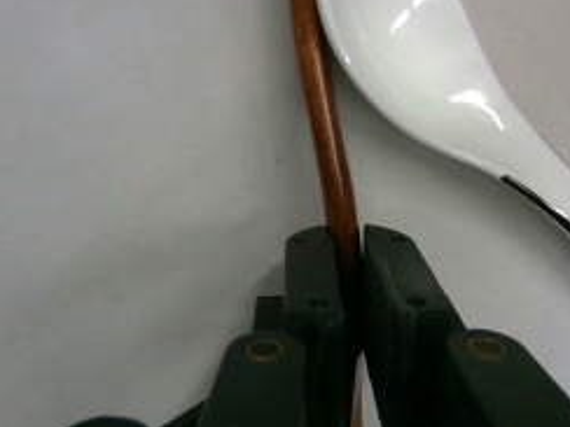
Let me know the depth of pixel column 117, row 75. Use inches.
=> 4.3in.
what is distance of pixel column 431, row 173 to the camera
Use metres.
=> 0.128m.
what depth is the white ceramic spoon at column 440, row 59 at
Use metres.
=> 0.121m.
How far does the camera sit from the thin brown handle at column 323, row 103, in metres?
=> 0.109m.
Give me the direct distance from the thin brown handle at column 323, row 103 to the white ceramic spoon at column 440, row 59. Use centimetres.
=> 3.4cm.
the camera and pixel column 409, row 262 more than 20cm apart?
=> No.
